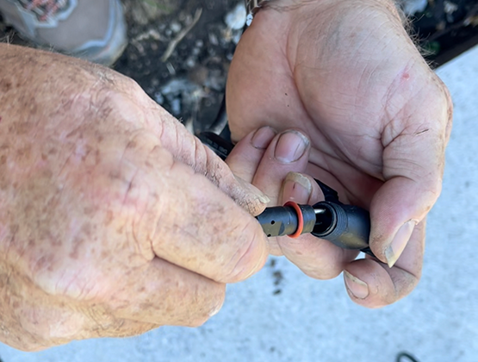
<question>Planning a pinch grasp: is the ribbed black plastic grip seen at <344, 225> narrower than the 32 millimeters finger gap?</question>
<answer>yes</answer>
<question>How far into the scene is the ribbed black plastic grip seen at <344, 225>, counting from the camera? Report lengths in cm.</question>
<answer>29.5 centimeters</answer>
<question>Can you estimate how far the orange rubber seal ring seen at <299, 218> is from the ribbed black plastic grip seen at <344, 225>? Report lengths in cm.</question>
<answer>3.0 centimeters</answer>
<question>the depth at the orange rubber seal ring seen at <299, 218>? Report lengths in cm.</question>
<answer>27.4 centimeters</answer>
